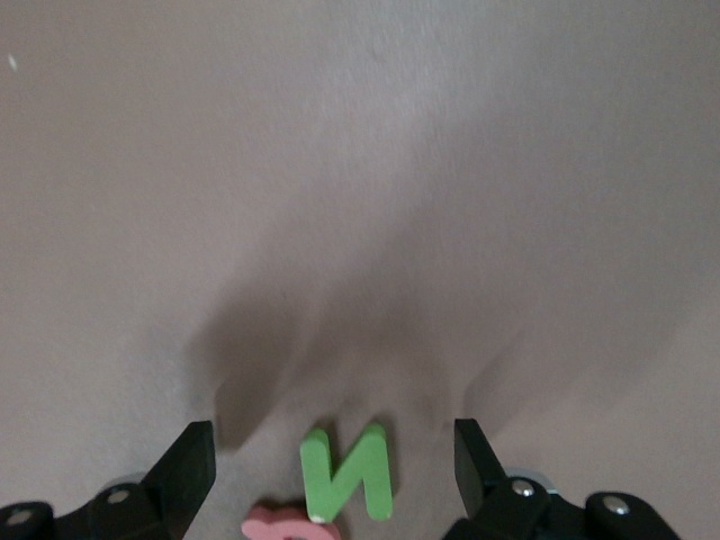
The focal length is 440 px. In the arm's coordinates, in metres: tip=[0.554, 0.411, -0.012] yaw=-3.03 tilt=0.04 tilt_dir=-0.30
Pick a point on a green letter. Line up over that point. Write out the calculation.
Green letter: at (366, 466)
Where the gripper would land: (333, 430)
Error right in the picture ≈ 0.012 m
Error up in the picture ≈ -0.005 m
Picture right, in the arm's axes = (cos(yaw), sin(yaw)) = (cos(-3.03), sin(-3.03)) = (-0.994, -0.111)
Picture up, in the arm's axes = (-sin(yaw), cos(yaw)) = (0.111, -0.994)
Move = error right × picture right + error up × picture up = 0.012 × (-0.994, -0.111) + (-0.005) × (0.111, -0.994) = (-0.012, 0.004) m
Goal = tip + move = (0.554, 0.411) + (-0.012, 0.004) = (0.542, 0.415) m
Distance to move = √((-0.012)² + 0.004²) = 0.013 m
Lined up already (within 0.02 m)? 0.013 < 0.02, so yes
